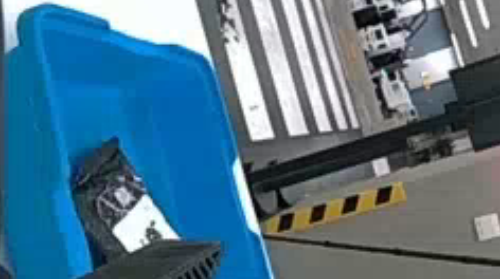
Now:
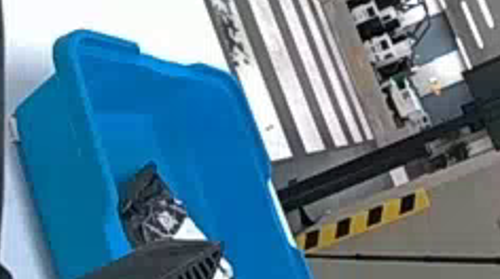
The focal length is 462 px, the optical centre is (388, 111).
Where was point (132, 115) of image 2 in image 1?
[101, 89]
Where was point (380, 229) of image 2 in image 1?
[354, 217]
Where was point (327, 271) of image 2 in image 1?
[296, 256]
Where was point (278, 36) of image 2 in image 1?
[272, 18]
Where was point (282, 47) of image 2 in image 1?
[275, 29]
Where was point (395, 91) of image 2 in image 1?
[385, 82]
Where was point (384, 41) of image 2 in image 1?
[379, 30]
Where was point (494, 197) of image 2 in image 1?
[469, 197]
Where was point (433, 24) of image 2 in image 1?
[430, 18]
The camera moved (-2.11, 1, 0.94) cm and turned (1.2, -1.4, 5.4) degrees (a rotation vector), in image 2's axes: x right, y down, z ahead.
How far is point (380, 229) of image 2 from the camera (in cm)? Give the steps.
Same point in image 1: (354, 217)
Lens distortion: small
Corrected for the turn = (354, 217) rotated by (-1.2, 1.4, -5.4) degrees = (376, 229)
Shift in x = 376 - 380 = -4 px, too small to triangulate
Depth by eye ~ 251.4 cm
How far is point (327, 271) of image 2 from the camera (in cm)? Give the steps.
Same point in image 1: (296, 256)
Lens distortion: small
Corrected for the turn = (296, 256) rotated by (-1.2, 1.4, -5.4) degrees = (322, 274)
Shift in x = 322 - 327 = -5 px, too small to triangulate
Depth by eye ~ 254.8 cm
